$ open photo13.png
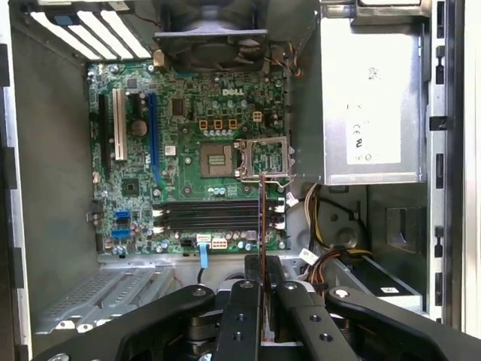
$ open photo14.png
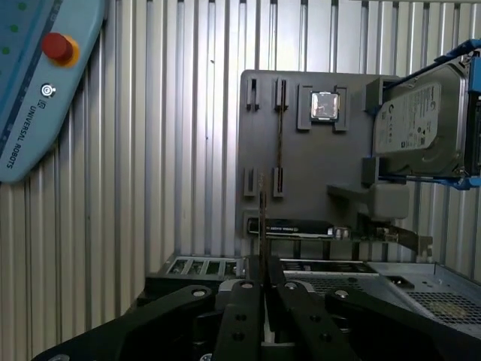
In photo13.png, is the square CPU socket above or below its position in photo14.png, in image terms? below
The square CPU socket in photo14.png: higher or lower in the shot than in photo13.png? higher
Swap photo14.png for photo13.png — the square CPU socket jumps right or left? left
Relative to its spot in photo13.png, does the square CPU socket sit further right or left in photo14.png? right
